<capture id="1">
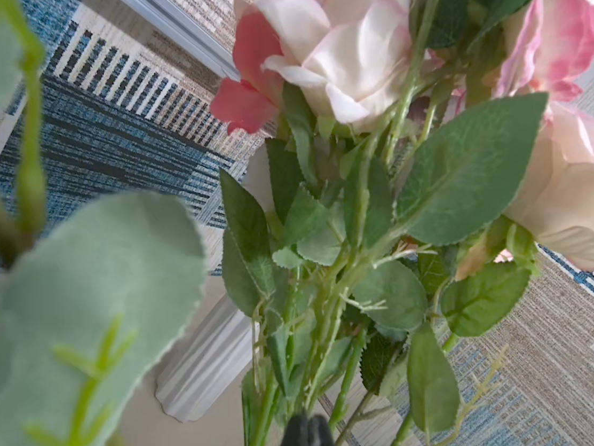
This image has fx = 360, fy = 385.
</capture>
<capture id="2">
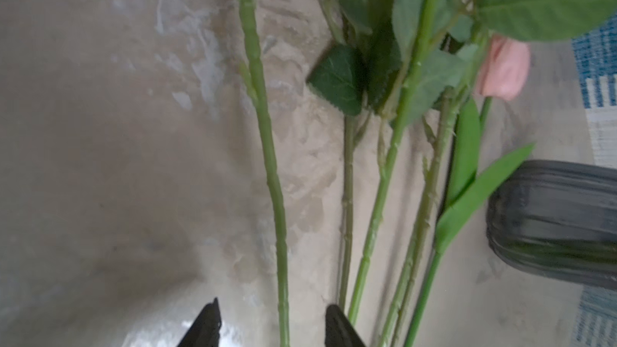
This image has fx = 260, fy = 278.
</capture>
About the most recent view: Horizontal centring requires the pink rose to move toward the left.
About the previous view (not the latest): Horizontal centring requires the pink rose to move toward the left.
